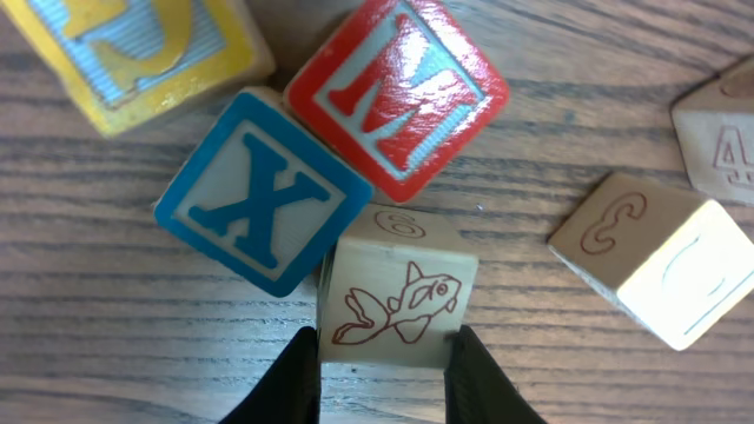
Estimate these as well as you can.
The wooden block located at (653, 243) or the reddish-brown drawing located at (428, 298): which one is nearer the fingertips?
the reddish-brown drawing
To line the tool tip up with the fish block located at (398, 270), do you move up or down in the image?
up
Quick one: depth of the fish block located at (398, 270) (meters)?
0.079 m
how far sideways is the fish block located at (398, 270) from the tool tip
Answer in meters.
right: 0.005 m
